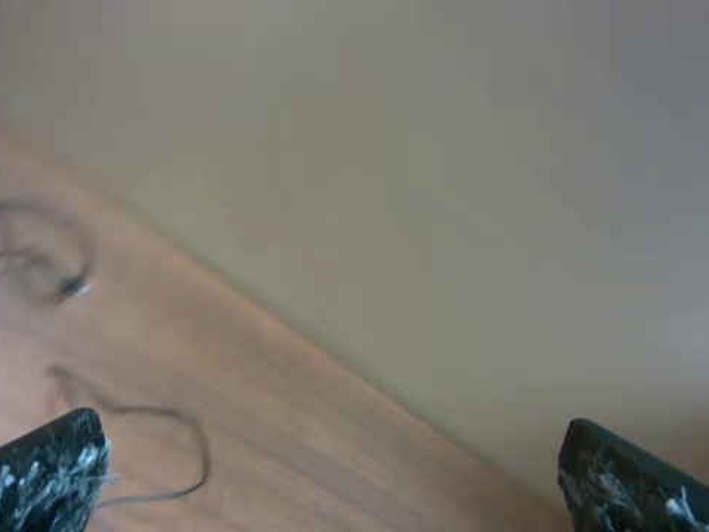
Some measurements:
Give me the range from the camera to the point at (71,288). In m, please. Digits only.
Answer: 0.559
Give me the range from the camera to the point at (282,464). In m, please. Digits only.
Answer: 0.617
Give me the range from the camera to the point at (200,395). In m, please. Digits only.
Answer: 0.595
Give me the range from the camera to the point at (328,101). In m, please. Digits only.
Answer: 0.589
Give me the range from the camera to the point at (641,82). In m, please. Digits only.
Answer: 0.545
